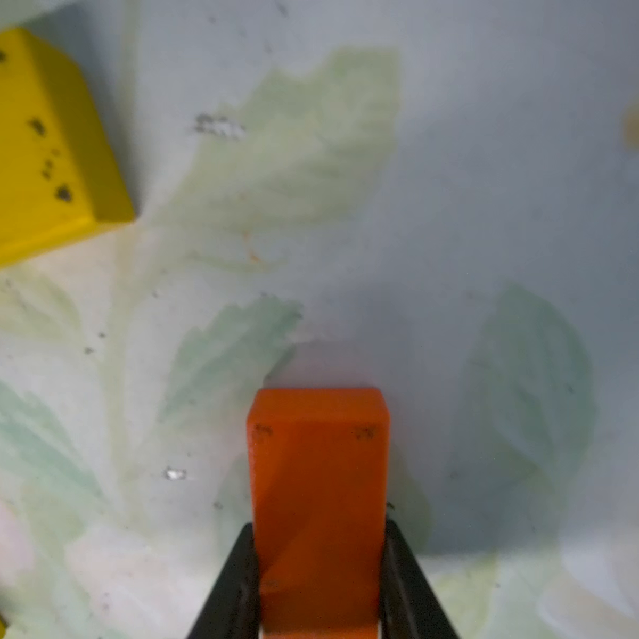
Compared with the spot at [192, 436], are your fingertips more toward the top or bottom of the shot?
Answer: The fingertips are closer to the bottom edge than the spot at [192, 436].
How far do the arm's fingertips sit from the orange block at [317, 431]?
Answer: I estimate 3.9 cm.
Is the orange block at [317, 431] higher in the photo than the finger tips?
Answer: Yes.
